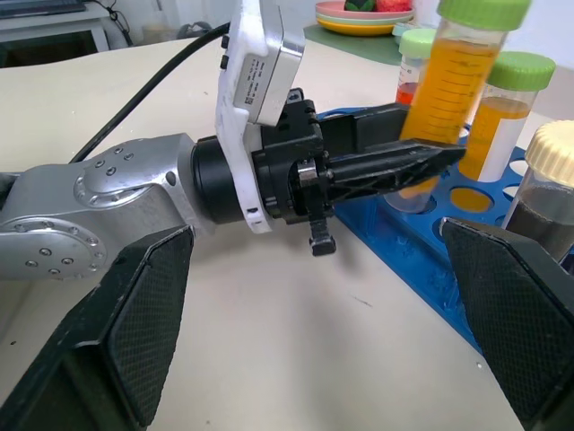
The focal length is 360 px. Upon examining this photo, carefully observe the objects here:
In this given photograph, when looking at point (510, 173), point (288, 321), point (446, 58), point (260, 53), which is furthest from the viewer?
point (510, 173)

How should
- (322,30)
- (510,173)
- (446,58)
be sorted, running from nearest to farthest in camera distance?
1. (446,58)
2. (510,173)
3. (322,30)

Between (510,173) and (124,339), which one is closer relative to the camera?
(124,339)

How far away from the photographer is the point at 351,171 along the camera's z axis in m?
0.172

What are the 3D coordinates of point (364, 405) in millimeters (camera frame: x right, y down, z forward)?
(39, 89, 166)

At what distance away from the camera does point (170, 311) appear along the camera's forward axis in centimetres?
8.2

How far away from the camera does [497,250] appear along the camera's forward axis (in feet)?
0.251

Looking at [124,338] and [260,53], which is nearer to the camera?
[124,338]

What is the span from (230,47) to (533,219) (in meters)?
0.149

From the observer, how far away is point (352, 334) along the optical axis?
197 mm

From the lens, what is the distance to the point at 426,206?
0.218 m

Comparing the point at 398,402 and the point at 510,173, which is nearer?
the point at 398,402

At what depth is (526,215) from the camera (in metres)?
0.157

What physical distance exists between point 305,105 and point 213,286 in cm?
12.3

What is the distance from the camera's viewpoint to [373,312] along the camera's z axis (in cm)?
20.8

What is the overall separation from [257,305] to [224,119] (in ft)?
0.373

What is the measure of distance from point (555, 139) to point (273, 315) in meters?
0.159

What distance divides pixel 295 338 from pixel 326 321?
0.021 meters

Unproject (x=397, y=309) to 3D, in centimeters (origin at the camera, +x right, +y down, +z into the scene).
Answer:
(6.9, 5.5, 20.9)

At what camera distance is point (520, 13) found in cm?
14.5

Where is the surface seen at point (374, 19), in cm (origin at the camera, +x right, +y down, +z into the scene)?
(17.5, -36.8, 66.4)

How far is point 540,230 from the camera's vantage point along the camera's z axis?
156mm
